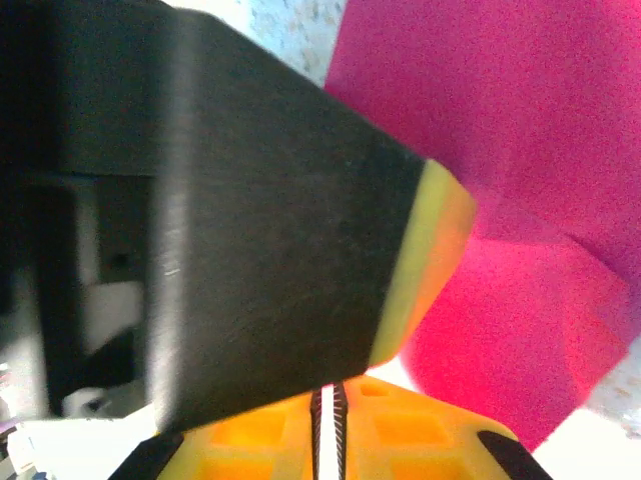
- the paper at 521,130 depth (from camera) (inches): 3.3
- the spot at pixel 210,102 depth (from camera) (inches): 1.7
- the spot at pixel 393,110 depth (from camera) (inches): 4.0
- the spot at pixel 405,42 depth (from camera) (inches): 3.7
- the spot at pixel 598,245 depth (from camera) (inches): 3.1
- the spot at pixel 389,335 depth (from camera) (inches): 2.4
